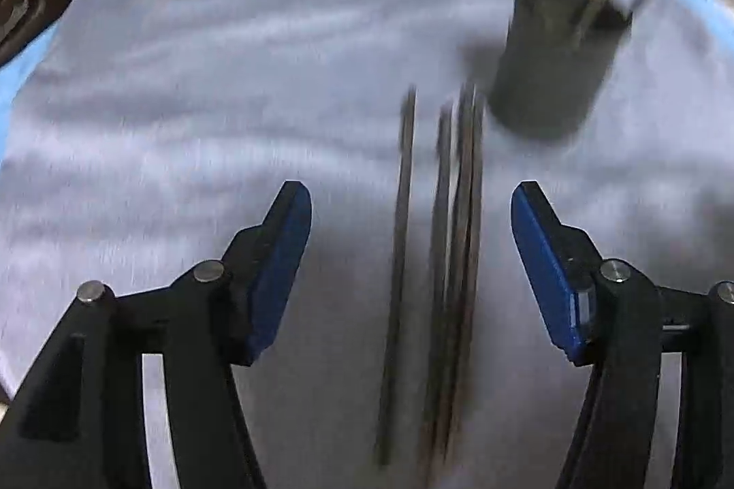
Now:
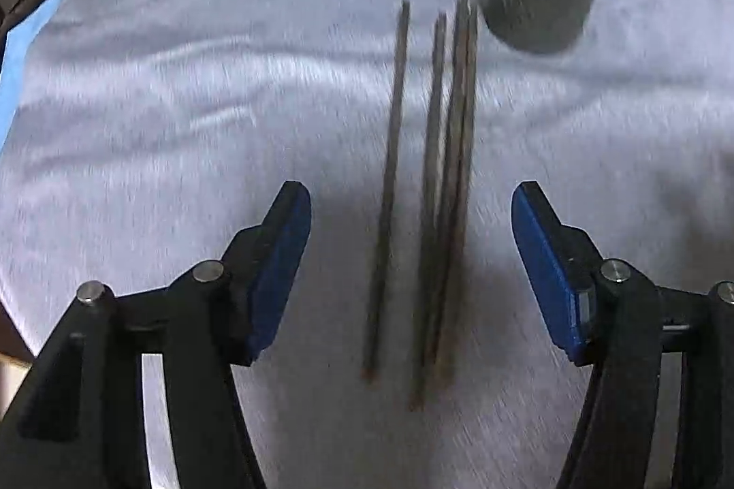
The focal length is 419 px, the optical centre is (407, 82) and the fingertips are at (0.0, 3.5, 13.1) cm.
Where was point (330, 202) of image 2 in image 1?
[336, 295]
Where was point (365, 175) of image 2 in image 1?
[372, 271]
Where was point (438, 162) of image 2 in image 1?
[444, 260]
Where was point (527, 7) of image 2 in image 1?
[532, 100]
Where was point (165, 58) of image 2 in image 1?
[161, 129]
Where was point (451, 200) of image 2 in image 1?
[458, 298]
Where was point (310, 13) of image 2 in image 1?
[311, 93]
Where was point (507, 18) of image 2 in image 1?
[512, 106]
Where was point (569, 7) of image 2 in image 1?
[575, 105]
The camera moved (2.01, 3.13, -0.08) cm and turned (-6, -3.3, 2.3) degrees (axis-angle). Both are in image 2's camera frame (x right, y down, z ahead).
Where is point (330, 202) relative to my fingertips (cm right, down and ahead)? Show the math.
Match in image 1: (336, 295)
Lens distortion: too large to triangulate
Estimated depth ≈ 21.3 cm
Right of the camera ≈ -4.1 cm
Down from the camera ≈ 6.3 cm
From the fingertips = (right, down, depth) - fingertips = (-4.1, 6.3, 21.3) - (0.0, 3.5, 13.1) = (-4.1, 2.8, 8.2) cm
Would closing now pinch that exact spot? no
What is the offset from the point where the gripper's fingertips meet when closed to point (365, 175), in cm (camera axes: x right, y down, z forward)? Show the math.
Match in image 1: (372, 271)
Lens distortion: too large to triangulate
Estimated depth ≈ 22.4 cm
Right of the camera = (x - centre x) * depth / focal length = (365 - 407) * 22.4 / 419 = -2.2 cm
Down from the camera = (y - centre y) * depth / focal length = (175 - 82) * 22.4 / 419 = 5.0 cm
From the fingertips = (right, down, depth) - fingertips = (-2.2, 5.0, 22.4) - (0.0, 3.5, 13.1) = (-2.2, 1.5, 9.3) cm
Would closing now pinch that exact spot? no
